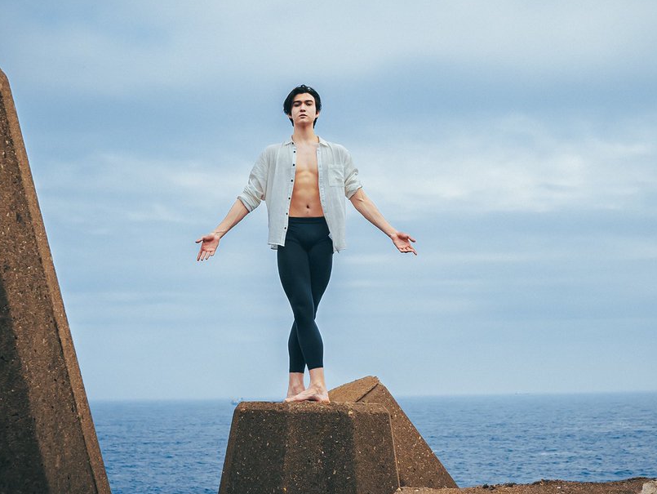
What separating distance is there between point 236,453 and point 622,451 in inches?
1984

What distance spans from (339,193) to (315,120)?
0.63 meters

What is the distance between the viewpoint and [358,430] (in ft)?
20.9

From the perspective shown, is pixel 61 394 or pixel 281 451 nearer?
pixel 61 394

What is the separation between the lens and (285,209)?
699 cm

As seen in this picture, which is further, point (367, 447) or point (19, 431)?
point (367, 447)

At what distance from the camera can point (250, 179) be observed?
7.22 metres

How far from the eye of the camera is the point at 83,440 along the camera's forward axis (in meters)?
5.41

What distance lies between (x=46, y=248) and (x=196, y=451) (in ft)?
200

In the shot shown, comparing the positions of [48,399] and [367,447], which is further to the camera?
[367,447]

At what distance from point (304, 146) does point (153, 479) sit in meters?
38.4

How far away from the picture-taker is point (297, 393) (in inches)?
278

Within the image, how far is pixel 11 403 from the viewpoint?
495 centimetres

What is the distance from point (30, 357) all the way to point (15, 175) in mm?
997

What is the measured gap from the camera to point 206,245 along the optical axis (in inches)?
272

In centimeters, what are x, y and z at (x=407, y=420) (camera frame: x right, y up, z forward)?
(73, -160, 887)

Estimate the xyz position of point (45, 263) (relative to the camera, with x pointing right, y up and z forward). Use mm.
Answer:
(-1585, -89, 5379)

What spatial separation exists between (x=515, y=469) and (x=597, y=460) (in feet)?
26.6

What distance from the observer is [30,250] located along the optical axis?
5243 mm

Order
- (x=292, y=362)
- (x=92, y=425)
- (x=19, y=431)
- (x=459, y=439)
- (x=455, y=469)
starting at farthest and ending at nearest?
(x=459, y=439) → (x=455, y=469) → (x=292, y=362) → (x=92, y=425) → (x=19, y=431)

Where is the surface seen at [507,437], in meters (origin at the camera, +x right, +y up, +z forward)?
(13.30, -14.12, 71.19)

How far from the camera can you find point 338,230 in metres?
7.05

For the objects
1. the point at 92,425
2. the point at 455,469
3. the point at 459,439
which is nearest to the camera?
the point at 92,425
